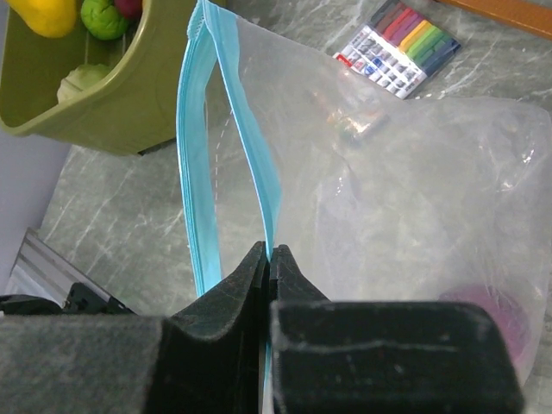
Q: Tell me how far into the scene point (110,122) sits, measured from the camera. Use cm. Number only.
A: 43.2
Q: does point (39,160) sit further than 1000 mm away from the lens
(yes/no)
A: no
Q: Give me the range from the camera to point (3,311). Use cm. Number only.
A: 41.3
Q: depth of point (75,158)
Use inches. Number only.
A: 26.2
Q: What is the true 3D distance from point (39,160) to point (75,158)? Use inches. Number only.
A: 2.7
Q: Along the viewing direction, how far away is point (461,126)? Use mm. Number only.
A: 322
